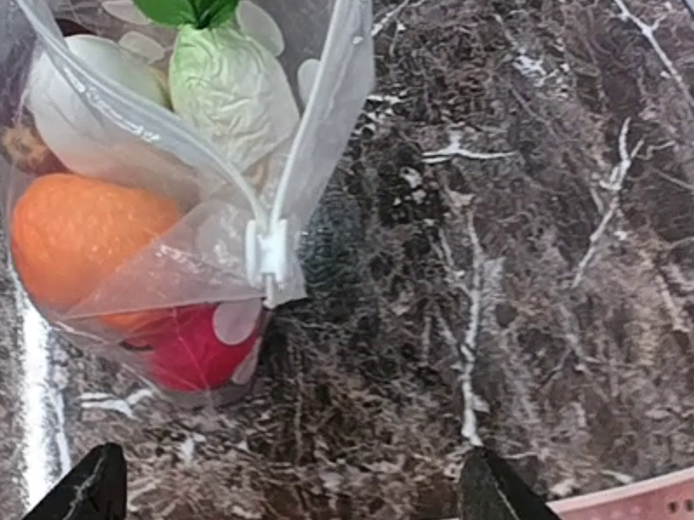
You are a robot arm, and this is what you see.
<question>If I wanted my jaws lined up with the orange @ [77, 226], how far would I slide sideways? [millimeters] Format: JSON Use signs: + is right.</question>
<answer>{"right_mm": -74}</answer>
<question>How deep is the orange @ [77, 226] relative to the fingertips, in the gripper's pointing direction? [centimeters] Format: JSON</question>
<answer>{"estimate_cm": 10.6}</answer>
